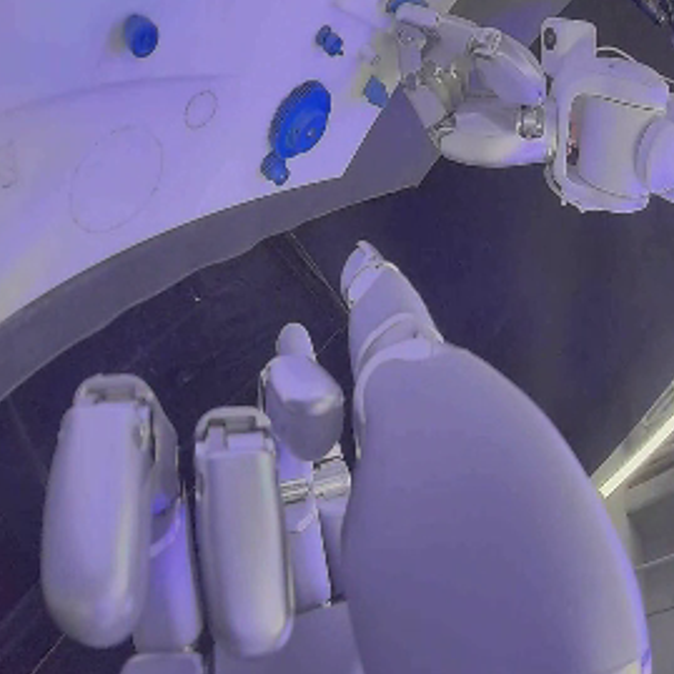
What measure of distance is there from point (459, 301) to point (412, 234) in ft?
0.76

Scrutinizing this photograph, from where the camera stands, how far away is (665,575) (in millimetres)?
1541

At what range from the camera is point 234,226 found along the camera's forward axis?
34.9 cm

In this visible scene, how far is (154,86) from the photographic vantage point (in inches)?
6.37

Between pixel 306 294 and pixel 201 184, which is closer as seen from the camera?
pixel 201 184

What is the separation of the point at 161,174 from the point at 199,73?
0.210 ft

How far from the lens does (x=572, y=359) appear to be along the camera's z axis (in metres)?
0.96

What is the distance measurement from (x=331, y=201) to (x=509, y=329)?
766 millimetres

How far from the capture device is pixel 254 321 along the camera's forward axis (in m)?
0.97

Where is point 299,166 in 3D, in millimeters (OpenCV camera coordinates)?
(-44, -151, 362)

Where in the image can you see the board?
[78,73]

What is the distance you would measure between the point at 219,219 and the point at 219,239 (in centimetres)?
3.1

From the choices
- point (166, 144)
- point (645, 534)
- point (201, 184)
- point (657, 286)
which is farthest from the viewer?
point (645, 534)

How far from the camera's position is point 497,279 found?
993mm

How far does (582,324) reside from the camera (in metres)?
0.93

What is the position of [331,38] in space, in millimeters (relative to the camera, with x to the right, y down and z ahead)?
(-10, -179, 223)

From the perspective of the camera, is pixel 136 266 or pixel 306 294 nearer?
pixel 136 266

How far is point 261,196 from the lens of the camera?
1.146 ft
